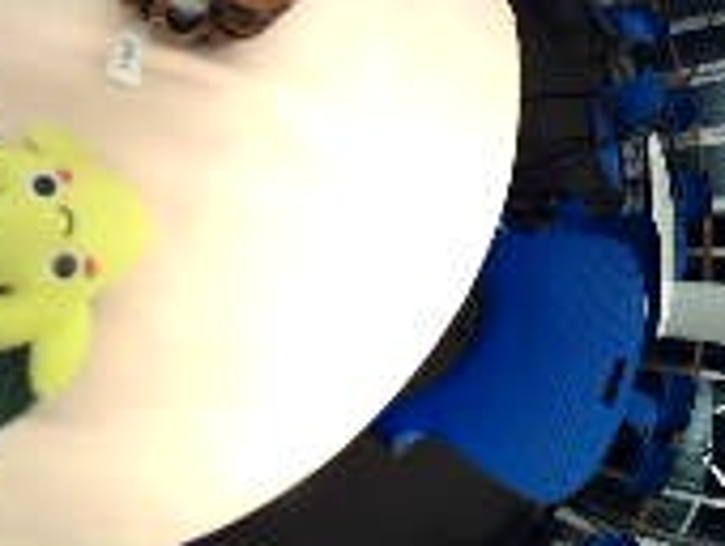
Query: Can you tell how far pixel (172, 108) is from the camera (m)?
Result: Estimated at 0.138 m.
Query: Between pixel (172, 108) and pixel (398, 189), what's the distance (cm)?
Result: My estimate is 15.5 cm.
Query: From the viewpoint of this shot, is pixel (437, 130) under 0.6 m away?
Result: yes
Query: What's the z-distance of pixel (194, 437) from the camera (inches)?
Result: Looks like 5.9 in.
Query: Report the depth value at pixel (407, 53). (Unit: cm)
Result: Somewhere near 23.8 cm.
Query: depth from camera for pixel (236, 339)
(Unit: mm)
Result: Estimated at 164 mm.
